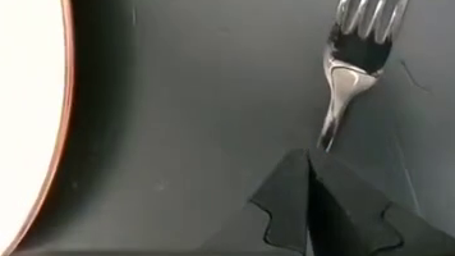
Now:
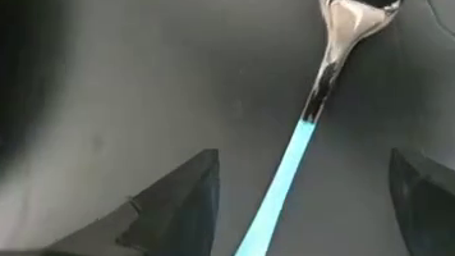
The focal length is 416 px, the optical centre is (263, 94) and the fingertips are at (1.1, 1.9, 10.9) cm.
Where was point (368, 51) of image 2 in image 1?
[362, 105]
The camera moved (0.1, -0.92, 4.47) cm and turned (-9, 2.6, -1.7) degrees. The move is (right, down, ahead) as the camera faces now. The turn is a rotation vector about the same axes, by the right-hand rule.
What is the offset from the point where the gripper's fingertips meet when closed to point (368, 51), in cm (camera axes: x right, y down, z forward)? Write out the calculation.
In image 1: (362, 105)
Lens distortion: small
Without the rotation = (362, 105) rotated by (9, -2.6, 1.7) degrees = (343, 42)
Shift in x = 343 - 368 = -25 px
Pixels from centre = 343 - 263 = 80 px
Depth = (focal length * move right - pixels from centre * move ahead) / shift = (416 * 0.1 - 80 * 4.47) / (-25) = (41.6 - 357.6) / (-25) = -316 / (-25) = 12.6 cm
Right of the camera = (x - centre x) * depth / focal length = (368 - 263) * 12.6 / 416 = 3.2 cm
Down from the camera = (y - centre y) * depth / focal length = (51 - 94) * 12.6 / 416 = -1.3 cm
From the fingertips = (right, down, depth) - fingertips = (3.2, -1.3, 12.6) - (1.1, 1.9, 10.9) = (2.1, -3.2, 1.7) cm
If I closed now, would that point be between the fingertips? no
